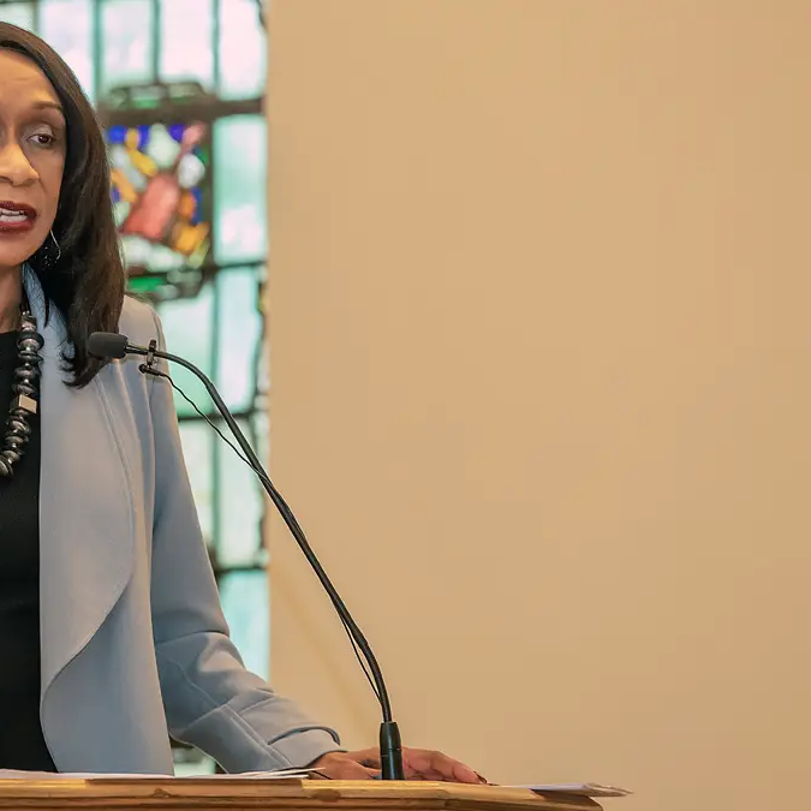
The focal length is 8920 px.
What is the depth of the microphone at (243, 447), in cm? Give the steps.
Edge pixels: (99, 331), (404, 777)
Actual size across the line of sight ≈ 46.4 cm
Size in pixels = √((404 - 99)² + (777 - 331)²) = 540 px
Depth = focal length · actual size / size in pixels = 8920 · 46.4 / 540 = 766.5 cm
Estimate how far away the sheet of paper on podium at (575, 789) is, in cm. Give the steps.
Edge pixels: (503, 787), (619, 787)
Actual size across the line of sight ≈ 9.6 cm
Size in pixels = 619 - 503 = 116 px
Depth = focal length · actual size / size in pixels = 8920 · 9.6 / 116 = 738.2 cm
